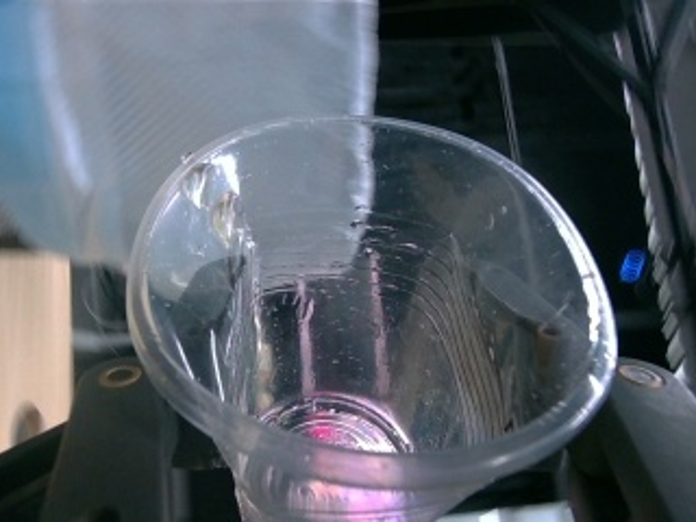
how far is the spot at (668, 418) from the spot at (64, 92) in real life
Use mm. 182 millimeters
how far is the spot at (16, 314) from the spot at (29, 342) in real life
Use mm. 36 millimeters
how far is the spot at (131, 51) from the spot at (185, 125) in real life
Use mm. 29 millimeters
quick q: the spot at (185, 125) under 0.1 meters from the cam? no
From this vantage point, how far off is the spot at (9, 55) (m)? 0.145 meters
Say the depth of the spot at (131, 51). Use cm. 15.0 centimeters
